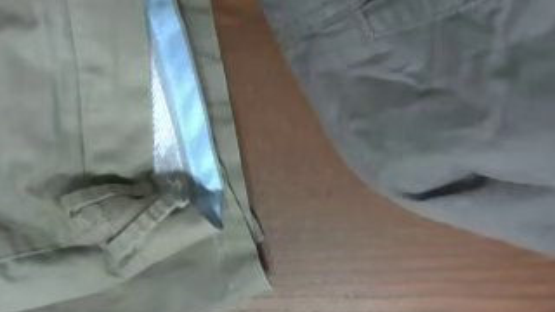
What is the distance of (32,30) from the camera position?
11.18 inches

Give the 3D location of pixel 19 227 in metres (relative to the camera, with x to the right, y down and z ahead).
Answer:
(-0.128, 0.037, 0.290)

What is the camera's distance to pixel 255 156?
0.326 meters

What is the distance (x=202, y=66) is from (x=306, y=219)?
103 mm

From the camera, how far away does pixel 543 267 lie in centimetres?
33.5

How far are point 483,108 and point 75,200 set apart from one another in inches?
9.15

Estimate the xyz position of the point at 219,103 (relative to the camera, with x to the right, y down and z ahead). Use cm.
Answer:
(-3.1, -2.8, 31.4)

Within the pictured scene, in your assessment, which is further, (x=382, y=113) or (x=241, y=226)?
(x=382, y=113)

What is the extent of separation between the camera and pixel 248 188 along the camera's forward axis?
326mm

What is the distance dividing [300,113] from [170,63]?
7.7 cm

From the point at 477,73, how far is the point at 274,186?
5.43 inches

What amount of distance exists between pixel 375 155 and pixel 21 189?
0.189 metres

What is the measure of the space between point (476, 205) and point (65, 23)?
0.245 m

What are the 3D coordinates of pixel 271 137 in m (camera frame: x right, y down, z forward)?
(-0.003, -0.010, 0.327)

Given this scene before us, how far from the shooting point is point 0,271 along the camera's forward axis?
277 millimetres

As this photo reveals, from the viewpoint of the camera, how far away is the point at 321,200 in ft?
1.078

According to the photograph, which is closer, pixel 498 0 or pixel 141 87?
pixel 141 87

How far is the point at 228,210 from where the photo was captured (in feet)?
0.986

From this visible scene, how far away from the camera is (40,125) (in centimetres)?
29.1

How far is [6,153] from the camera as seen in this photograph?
0.288 m
